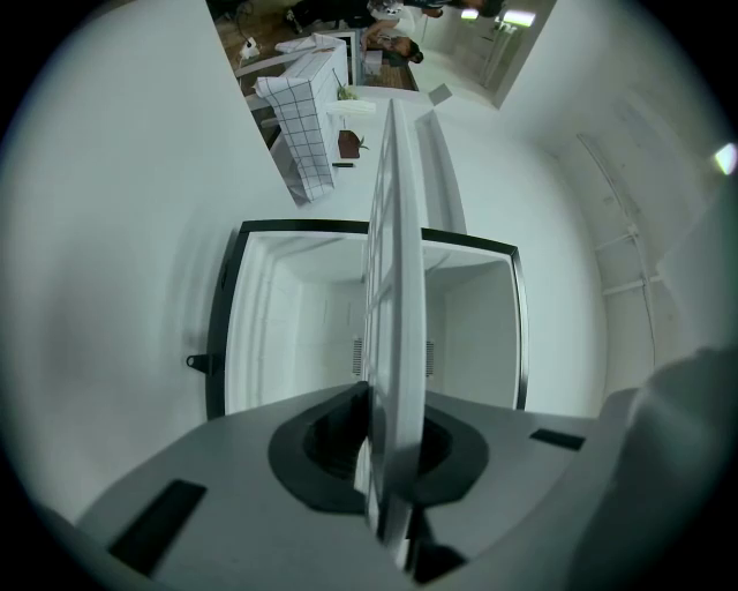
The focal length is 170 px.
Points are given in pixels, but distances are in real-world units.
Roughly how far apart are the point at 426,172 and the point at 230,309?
1.32 meters

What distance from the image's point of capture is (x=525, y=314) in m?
0.22

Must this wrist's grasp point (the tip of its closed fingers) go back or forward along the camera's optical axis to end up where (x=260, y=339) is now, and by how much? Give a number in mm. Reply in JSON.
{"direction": "forward", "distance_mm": 142}

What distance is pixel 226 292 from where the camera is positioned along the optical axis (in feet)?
0.67

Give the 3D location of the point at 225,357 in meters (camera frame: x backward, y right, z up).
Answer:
(-0.184, -0.190, -0.080)

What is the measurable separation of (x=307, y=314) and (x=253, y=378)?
0.20 metres

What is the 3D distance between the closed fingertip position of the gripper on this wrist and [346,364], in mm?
299

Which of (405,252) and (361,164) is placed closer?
(405,252)

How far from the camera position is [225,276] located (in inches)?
9.32

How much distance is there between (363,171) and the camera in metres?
0.90

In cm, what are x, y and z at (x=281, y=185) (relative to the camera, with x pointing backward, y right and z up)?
(-39.0, -23.4, 29.8)

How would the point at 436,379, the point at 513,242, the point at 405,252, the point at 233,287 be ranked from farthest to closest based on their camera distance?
the point at 513,242 > the point at 436,379 > the point at 233,287 > the point at 405,252

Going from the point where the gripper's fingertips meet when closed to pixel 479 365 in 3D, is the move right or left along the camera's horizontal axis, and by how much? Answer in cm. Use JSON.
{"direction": "right", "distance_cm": 19.7}

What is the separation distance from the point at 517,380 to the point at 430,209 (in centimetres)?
101.2

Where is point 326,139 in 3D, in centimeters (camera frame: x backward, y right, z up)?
(-61.6, -19.3, 71.2)

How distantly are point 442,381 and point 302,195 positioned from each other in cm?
104.6

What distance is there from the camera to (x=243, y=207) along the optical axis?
26.3 cm

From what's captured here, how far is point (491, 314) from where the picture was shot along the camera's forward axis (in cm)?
26.7

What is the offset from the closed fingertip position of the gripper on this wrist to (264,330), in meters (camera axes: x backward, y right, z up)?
(-0.157, -0.186, -0.004)

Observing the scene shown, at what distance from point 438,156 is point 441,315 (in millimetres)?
1299

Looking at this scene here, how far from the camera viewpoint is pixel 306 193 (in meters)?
0.83

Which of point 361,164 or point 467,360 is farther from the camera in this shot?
point 361,164

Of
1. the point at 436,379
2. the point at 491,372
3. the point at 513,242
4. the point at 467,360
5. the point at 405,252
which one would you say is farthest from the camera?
the point at 513,242

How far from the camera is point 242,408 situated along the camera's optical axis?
0.19 m

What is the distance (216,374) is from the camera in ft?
0.59

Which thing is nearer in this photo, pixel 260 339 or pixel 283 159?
pixel 260 339

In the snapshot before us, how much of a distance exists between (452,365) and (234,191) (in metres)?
0.56
